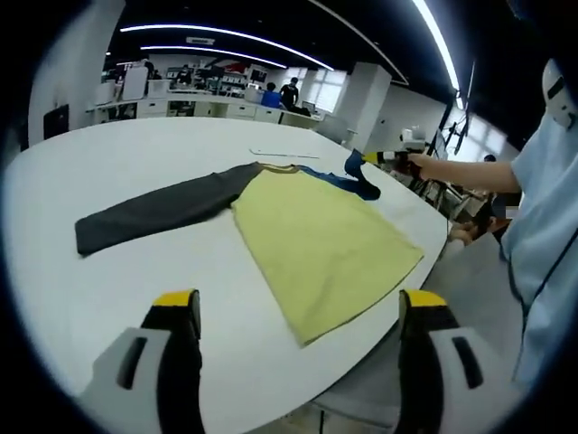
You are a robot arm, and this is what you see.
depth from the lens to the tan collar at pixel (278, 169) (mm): 499
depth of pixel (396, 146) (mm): 4269
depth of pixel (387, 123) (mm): 4307
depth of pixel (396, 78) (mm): 3465
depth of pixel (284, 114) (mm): 2606
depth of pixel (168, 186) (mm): 307
